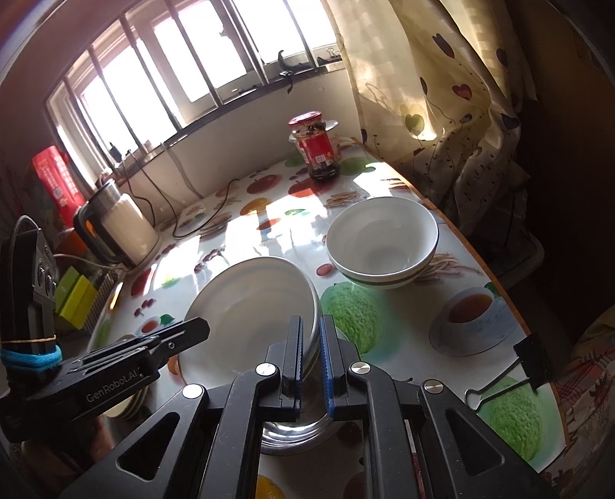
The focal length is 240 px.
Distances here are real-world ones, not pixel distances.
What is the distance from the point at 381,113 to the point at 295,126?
23.3 cm

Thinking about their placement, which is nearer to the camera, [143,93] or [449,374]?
[449,374]

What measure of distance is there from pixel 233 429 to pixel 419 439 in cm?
5.5

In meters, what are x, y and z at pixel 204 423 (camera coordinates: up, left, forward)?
(-0.051, 0.032, 0.056)

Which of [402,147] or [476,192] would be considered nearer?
[476,192]

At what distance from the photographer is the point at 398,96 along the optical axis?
0.386 metres

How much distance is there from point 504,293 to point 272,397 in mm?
241

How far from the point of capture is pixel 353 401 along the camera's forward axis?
2.58 inches

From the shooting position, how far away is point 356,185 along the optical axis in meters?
0.404

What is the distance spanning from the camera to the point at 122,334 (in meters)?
0.354

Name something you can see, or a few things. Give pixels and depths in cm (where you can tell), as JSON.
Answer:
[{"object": "kettle", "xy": [119, 227], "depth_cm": 43.7}, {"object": "red-lidded jar", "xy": [317, 150], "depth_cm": 40.4}, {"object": "binder clip", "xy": [533, 361]}]

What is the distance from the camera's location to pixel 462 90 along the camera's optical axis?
358mm

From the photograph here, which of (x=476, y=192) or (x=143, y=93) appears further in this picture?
(x=143, y=93)

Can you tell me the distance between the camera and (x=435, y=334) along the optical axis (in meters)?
0.187

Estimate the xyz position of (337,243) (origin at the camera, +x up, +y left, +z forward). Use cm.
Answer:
(1.8, -3.1, 24.2)

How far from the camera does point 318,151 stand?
1.331ft

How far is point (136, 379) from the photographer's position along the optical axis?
7.8cm

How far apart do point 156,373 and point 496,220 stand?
70.3cm
